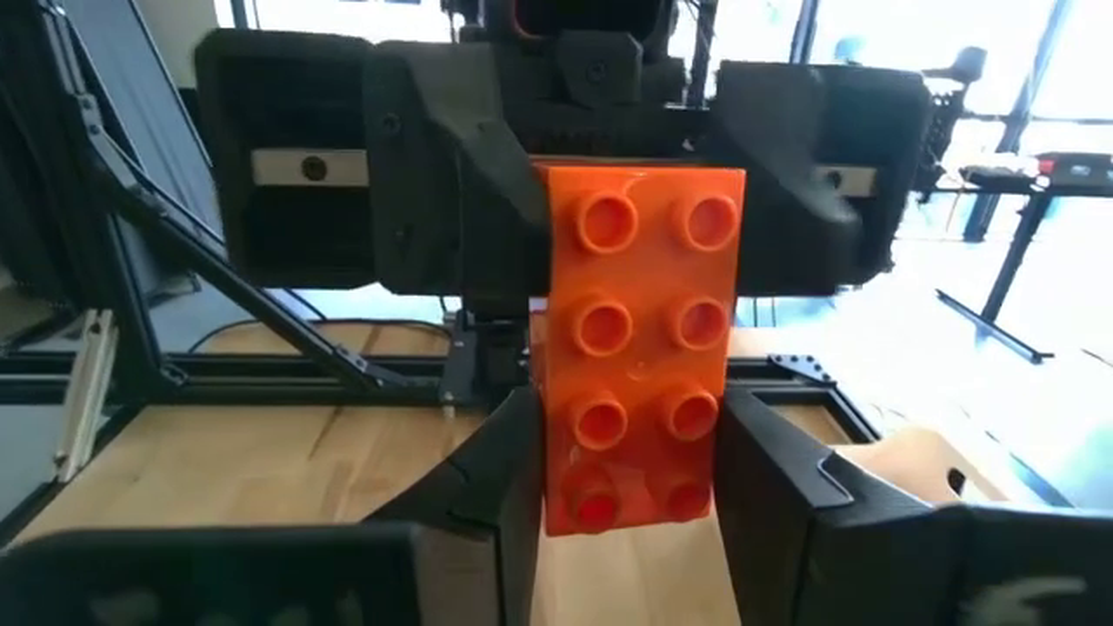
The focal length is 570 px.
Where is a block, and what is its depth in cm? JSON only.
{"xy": [635, 313], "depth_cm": 9.0}
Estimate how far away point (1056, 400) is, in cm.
230.8
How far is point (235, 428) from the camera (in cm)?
54.5
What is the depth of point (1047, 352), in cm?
270.1
